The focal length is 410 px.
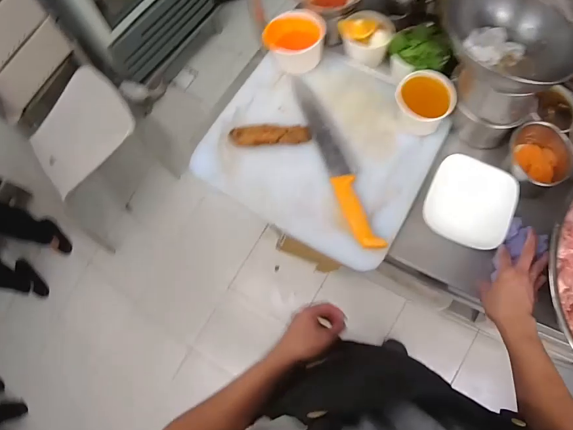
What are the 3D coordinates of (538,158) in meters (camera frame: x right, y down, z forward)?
(0.468, -0.093, 0.652)

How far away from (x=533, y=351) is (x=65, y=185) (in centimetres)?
142.4

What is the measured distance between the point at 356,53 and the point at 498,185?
0.360m

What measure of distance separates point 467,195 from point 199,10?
1.466m

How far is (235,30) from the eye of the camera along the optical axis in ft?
6.227

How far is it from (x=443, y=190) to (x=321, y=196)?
20.2cm

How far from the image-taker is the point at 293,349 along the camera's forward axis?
533 millimetres

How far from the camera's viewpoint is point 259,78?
743 mm

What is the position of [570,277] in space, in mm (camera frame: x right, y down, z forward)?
(428, 119, 517)

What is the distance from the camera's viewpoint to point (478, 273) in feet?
2.001

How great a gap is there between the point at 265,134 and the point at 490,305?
0.453 meters

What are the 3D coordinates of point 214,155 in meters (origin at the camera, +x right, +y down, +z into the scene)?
(-0.131, -0.104, 0.727)

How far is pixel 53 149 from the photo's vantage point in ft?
4.173

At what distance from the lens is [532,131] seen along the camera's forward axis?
0.614 meters

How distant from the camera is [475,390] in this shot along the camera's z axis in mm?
1274

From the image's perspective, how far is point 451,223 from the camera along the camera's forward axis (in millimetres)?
609

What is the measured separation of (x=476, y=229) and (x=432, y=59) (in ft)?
1.048

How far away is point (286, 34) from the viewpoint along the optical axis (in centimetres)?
70.5
